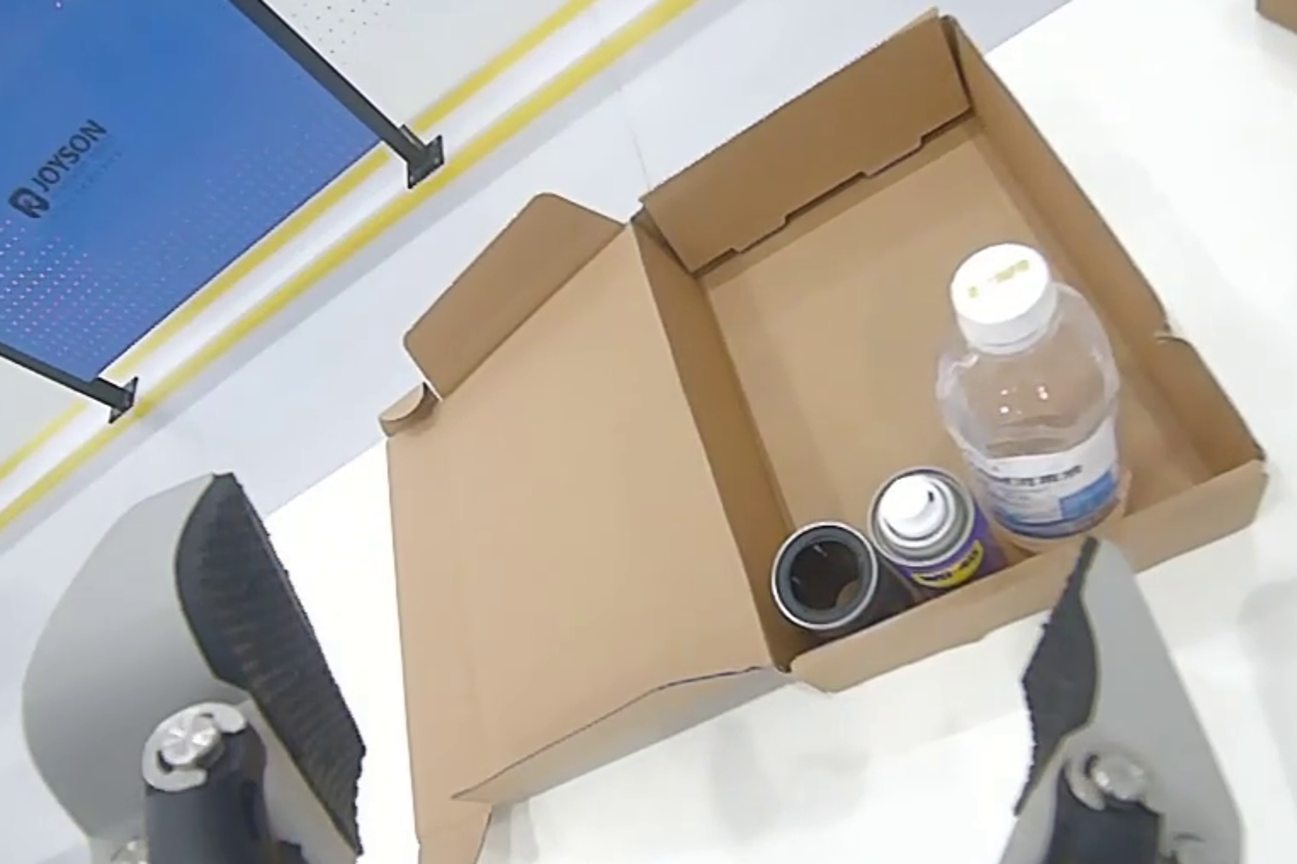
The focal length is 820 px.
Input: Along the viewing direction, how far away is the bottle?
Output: 26.9 centimetres
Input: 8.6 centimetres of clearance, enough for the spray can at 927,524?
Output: yes
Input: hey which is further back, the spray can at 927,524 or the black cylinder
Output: the black cylinder
